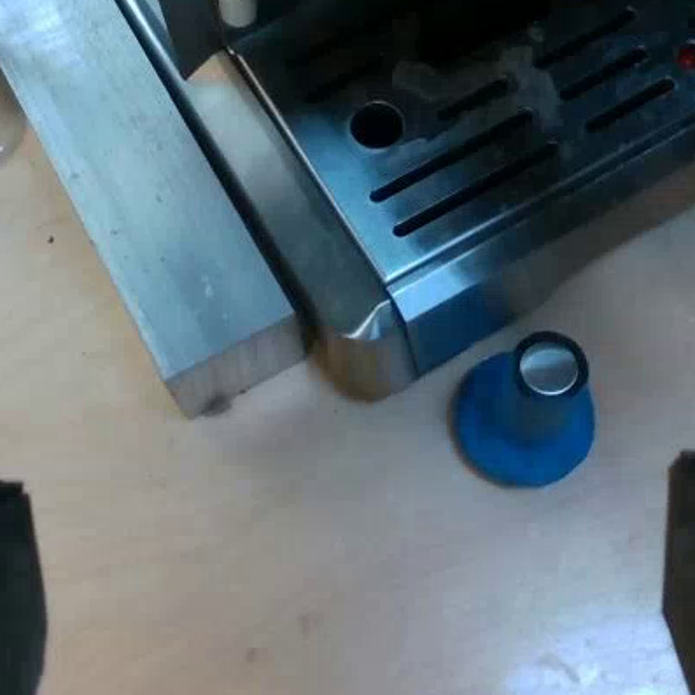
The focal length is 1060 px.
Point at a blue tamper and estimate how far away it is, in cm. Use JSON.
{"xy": [526, 410], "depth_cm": 33.9}
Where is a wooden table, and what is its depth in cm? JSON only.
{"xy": [13, 372], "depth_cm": 41.4}
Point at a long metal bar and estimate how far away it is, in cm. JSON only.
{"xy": [100, 111], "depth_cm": 39.5}
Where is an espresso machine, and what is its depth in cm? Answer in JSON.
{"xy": [485, 90], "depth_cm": 38.3}
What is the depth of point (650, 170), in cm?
37.1
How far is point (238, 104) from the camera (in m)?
0.39
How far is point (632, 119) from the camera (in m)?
0.38
